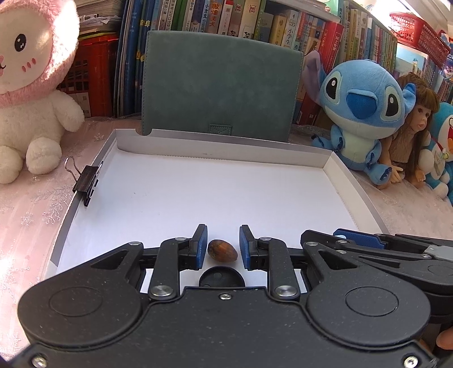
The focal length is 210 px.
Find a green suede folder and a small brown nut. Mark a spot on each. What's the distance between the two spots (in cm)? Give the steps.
Green suede folder: pixel (221, 84), depth ≈ 25.3 cm
Small brown nut: pixel (222, 251), depth ≈ 15.3 cm
Difference across the image ≈ 17.6 cm
Depth difference = 25.3 - 15.3 = 10.0 cm
Total distance = √(difference across the image² + depth difference²) = √(17.6² + 10.0²) = 20.2 cm
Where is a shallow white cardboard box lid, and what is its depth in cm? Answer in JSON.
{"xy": [227, 151], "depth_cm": 26.0}
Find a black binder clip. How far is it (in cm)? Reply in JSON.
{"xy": [85, 183], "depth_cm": 15.1}
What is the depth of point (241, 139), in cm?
25.5
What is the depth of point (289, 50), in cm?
24.4
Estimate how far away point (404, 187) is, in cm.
32.2
